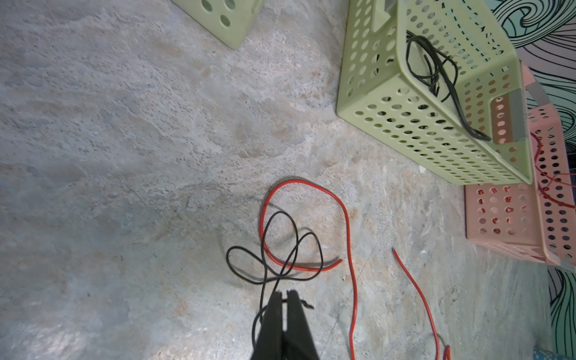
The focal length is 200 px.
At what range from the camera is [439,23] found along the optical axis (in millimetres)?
297

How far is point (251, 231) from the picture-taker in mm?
166

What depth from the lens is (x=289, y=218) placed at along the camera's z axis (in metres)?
0.18

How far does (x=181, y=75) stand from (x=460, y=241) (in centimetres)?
43.2

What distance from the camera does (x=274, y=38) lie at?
203 millimetres

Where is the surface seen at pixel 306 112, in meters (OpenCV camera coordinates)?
(0.023, -0.070, 0.210)

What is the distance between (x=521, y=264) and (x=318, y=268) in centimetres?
54.3

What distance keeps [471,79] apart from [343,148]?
327mm

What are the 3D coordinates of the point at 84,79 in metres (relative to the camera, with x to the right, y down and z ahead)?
(-0.128, -0.063, 0.129)

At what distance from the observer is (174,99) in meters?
0.15

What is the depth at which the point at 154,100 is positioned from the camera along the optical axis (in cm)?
14.6

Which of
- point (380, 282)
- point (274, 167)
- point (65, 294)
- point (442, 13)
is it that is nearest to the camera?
point (65, 294)

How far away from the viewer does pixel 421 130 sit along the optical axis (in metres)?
0.21

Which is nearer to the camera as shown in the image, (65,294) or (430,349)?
(65,294)

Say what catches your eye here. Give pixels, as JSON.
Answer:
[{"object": "small black cable", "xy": [317, 252]}, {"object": "long loose red cable", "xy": [346, 215]}]

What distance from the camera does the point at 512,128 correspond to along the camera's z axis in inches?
11.71

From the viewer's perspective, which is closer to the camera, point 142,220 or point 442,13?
point 142,220

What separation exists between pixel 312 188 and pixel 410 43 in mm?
286
